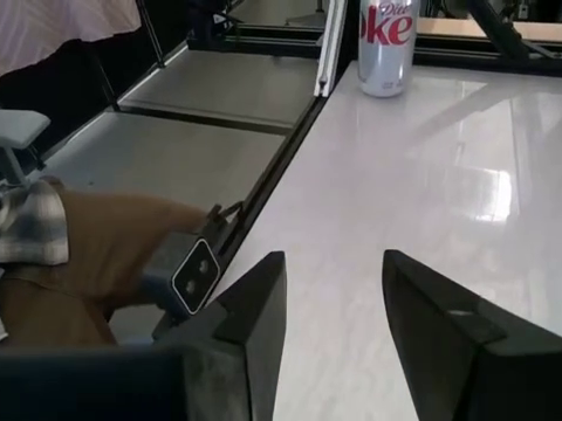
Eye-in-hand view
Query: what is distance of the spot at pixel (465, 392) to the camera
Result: 6.3cm.
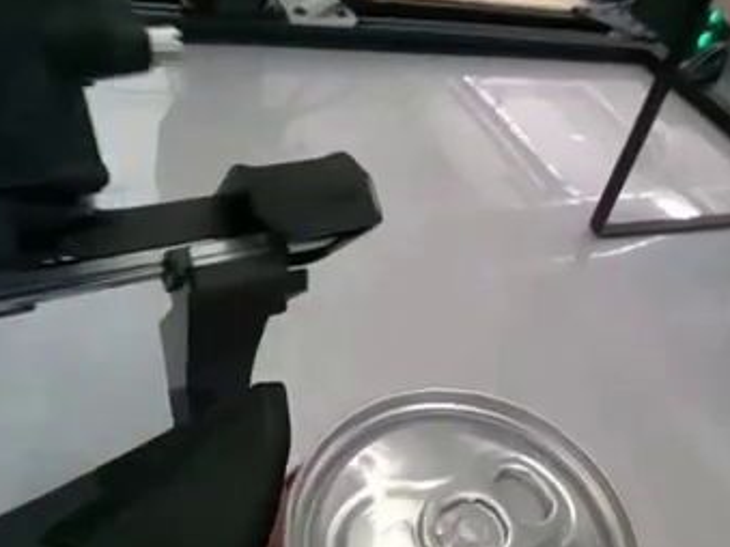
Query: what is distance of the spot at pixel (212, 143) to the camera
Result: 40.3cm.
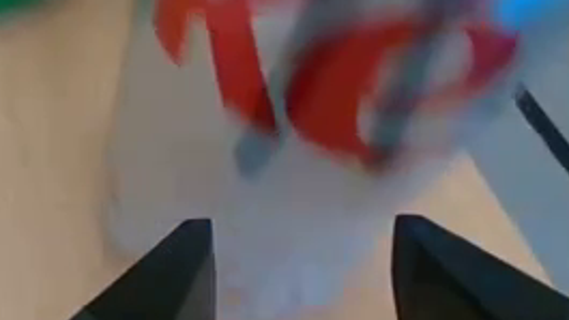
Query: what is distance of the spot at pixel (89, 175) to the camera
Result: 16.7cm.
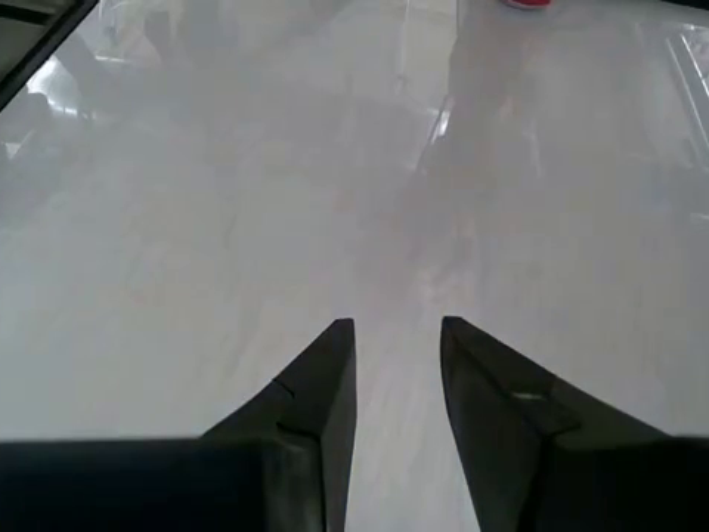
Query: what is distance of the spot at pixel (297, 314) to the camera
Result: 24.5cm.
